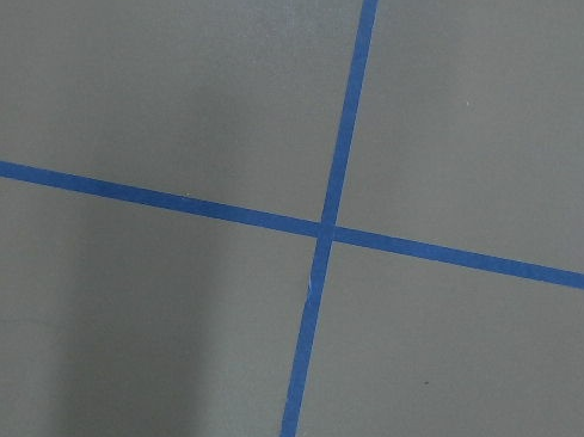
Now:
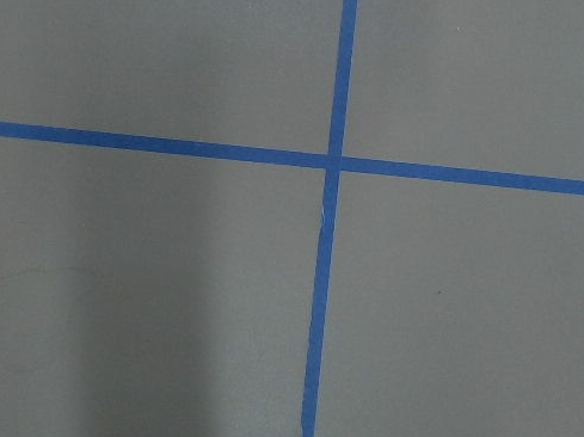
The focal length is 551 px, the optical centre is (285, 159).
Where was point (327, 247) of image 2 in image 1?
[312, 322]
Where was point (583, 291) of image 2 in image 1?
[581, 395]
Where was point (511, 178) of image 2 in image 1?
[513, 265]
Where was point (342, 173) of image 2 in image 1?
[333, 244]
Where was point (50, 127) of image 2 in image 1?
[31, 167]
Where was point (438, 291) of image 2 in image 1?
[426, 381]
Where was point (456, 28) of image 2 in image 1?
[466, 102]
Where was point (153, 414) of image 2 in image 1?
out of view
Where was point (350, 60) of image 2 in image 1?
[353, 126]
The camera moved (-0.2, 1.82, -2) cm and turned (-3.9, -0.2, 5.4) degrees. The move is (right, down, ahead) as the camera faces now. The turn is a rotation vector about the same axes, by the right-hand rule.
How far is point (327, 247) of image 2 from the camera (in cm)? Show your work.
Same point in image 1: (312, 322)
Lens distortion: small
Without the rotation = (312, 322) rotated by (3.9, 0.2, -5.4) degrees = (327, 279)
Shift in y = 279 - 247 = 32 px
Pixels from centre = 279 - 159 = 120 px
Depth = (focal length · move down - pixels from centre · move ahead) / shift = (551 · 1.82 - 120 · (-2)) / 32 = (1002.82 - (-240)) / 32 = 1242.82 / 32 = 38.8 cm
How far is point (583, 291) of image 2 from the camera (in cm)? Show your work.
Same point in image 1: (581, 395)
Lens distortion: small
Without the rotation = (581, 395) rotated by (3.9, 0.2, -5.4) degrees = (595, 324)
Shift in y = 324 - 291 = 33 px
Pixels from centre = 324 - 159 = 165 px
Depth = (focal length · move down - pixels from centre · move ahead) / shift = (551 · 1.82 - 165 · (-2)) / 33 = (1002.82 - (-330)) / 33 = 1332.82 / 33 = 40.4 cm
